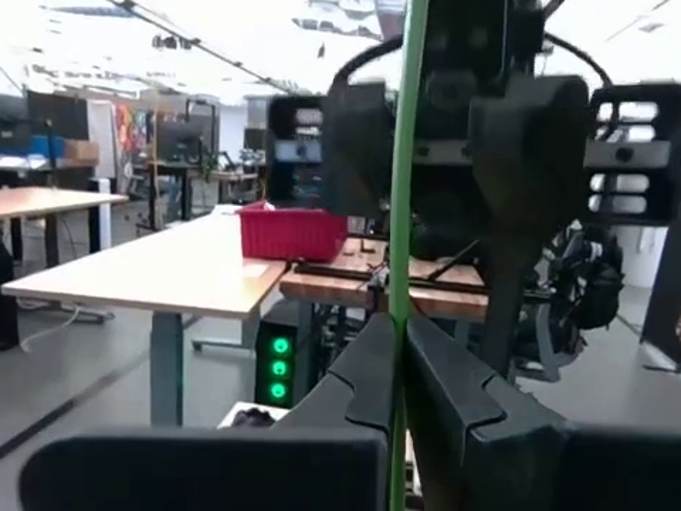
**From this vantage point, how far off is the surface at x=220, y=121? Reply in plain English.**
The estimated depth of the surface at x=220, y=121 from the camera is 538.3 centimetres.

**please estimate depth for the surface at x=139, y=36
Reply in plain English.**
The surface at x=139, y=36 sits 497.4 centimetres from the camera.

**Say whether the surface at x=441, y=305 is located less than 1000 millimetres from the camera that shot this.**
no

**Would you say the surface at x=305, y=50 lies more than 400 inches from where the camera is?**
no

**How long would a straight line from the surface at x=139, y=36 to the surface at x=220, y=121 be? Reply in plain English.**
Measured point to point, the surface at x=139, y=36 and the surface at x=220, y=121 are 116.6 centimetres apart.

